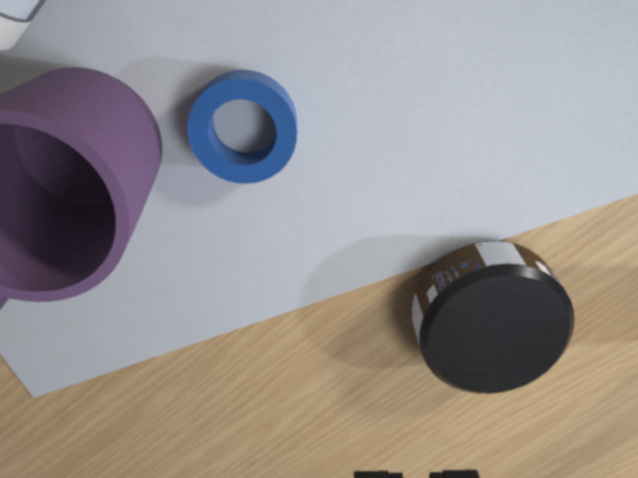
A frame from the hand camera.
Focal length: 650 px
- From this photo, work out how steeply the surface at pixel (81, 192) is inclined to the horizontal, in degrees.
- 0°.
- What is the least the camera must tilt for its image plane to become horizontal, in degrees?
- 27°.
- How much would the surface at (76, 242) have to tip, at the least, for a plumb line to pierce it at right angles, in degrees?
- 88°.
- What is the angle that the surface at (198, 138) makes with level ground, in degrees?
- 0°.
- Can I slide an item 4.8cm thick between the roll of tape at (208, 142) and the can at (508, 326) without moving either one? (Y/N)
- Y.
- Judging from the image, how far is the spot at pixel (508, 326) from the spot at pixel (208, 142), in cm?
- 18.1cm.
